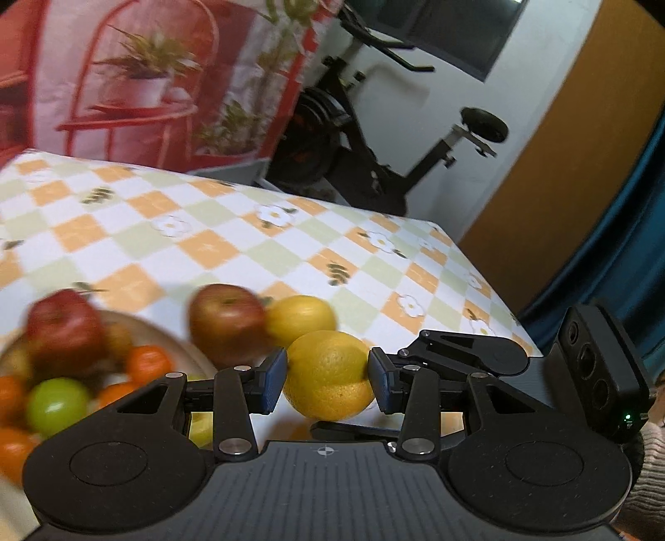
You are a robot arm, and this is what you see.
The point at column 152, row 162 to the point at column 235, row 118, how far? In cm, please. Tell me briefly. About 35.3 cm apart.
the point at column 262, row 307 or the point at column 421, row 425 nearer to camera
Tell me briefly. The point at column 421, row 425 is nearer the lens.
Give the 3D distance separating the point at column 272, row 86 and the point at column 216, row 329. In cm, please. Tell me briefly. Approximately 110.6 cm.
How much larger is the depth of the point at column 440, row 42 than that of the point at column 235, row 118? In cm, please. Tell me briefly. About 16.8 cm.
